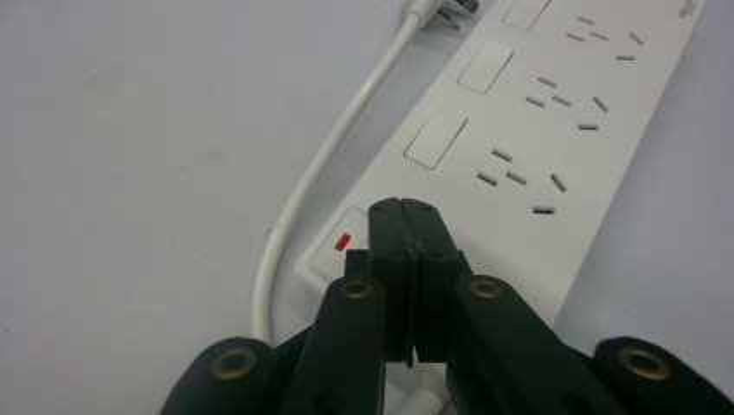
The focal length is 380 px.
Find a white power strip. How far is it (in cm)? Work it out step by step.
Location: (511, 147)
Endpoints: (417, 102), (613, 195)
Apparent span = sqrt((613 - 417)^2 + (195 - 102)^2) = 217 px
Actual span ≈ 8.4 cm
Distance from the camera = focal length * actual span / apparent span = 380 * 8.4 / 217 = 14.7 cm
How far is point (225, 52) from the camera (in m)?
0.213
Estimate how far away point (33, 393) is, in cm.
14.4
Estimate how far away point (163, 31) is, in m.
0.223
